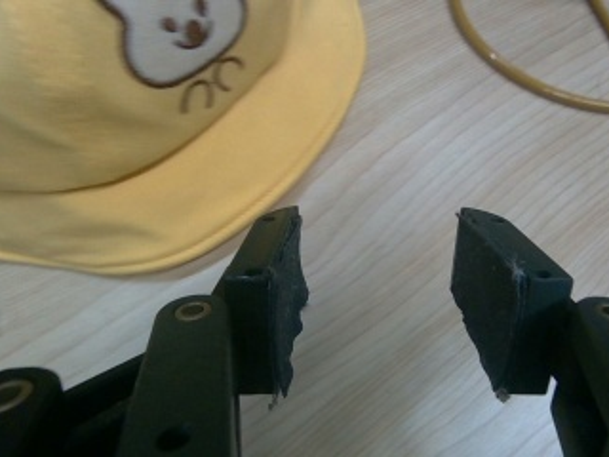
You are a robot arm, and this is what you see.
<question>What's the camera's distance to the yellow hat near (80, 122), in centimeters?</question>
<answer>13.3 cm.</answer>
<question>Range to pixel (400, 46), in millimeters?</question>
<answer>216 mm.</answer>
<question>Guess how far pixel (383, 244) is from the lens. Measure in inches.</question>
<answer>6.8 in.</answer>
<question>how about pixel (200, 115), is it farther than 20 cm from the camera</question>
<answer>Nope.</answer>
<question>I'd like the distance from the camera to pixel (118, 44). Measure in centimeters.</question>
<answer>12.4 cm.</answer>
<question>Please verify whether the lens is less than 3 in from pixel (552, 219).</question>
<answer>Nope.</answer>
